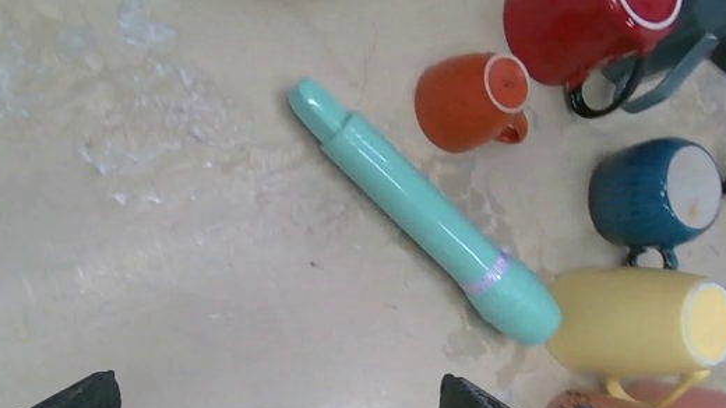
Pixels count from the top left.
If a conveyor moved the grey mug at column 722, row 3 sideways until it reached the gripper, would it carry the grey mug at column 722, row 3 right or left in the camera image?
Left
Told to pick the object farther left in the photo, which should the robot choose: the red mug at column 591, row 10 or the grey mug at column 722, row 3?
The red mug
